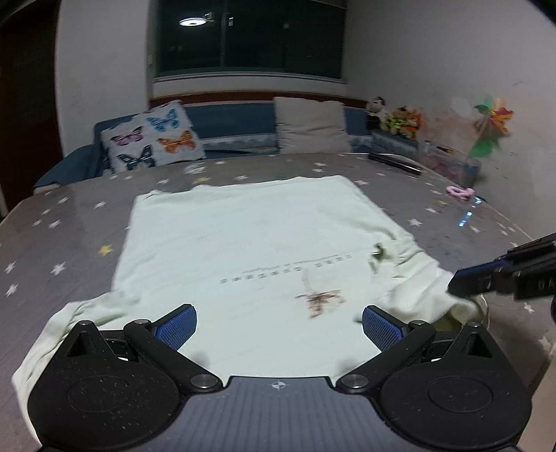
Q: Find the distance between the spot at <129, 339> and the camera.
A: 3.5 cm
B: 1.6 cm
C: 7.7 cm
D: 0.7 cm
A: C
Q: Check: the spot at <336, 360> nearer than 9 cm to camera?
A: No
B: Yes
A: A
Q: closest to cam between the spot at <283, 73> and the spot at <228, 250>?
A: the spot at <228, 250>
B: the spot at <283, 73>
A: A
